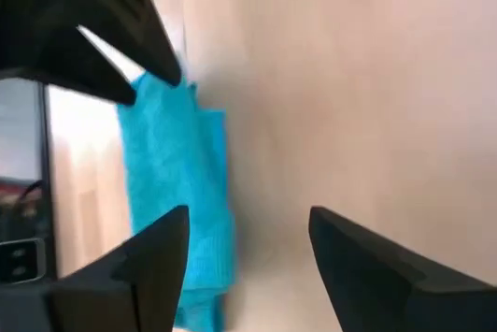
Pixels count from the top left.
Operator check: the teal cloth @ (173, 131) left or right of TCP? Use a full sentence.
From the hand's current position, the teal cloth @ (173, 131) is to the left.
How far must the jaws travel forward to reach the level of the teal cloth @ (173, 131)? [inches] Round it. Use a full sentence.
The forward distance from the fingertips along the tool axis to the teal cloth @ (173, 131) is 3 inches.
